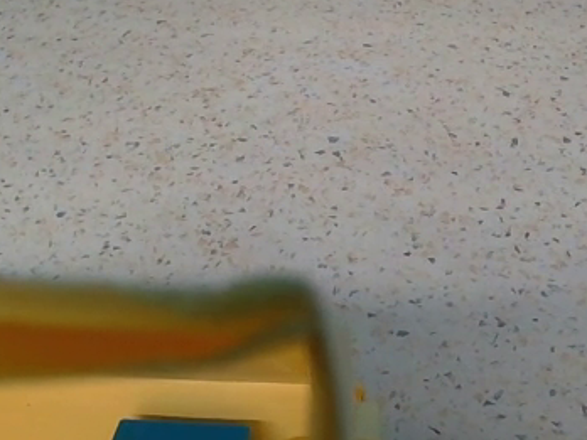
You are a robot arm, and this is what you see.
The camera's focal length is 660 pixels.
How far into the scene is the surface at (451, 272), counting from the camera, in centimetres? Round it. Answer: 22 centimetres
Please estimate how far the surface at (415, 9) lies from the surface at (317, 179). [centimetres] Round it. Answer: 13 centimetres
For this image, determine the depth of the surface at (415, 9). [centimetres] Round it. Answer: 33 centimetres
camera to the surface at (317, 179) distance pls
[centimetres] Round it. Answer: 26 centimetres
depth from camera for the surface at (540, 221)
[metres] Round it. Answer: 0.23 metres
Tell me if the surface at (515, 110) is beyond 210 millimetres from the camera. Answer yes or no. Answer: yes
